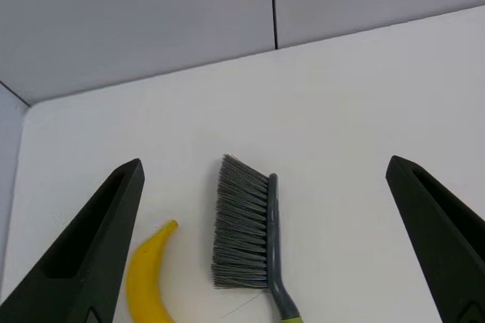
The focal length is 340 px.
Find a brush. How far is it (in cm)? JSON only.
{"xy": [246, 246], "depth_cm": 36.7}
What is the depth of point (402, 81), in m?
0.464
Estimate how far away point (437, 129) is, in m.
0.427
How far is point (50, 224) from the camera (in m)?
0.462
